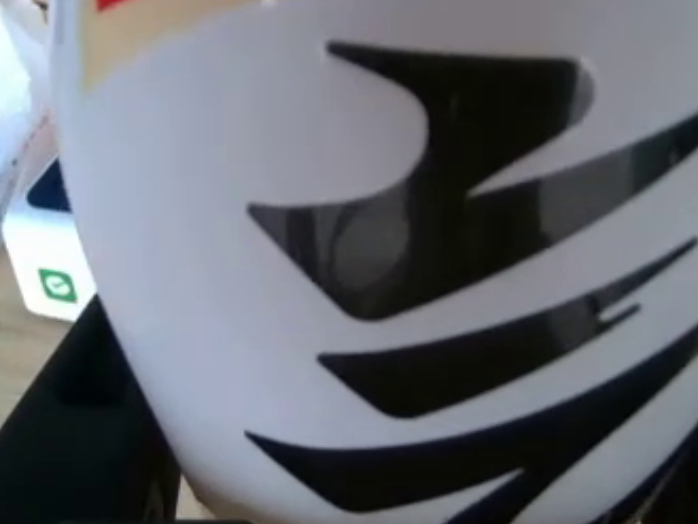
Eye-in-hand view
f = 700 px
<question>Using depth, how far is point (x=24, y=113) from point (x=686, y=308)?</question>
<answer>42.4 cm</answer>
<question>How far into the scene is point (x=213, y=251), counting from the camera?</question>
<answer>5.9 cm</answer>
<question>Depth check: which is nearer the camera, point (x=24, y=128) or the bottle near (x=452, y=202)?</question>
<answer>The bottle near (x=452, y=202)</answer>
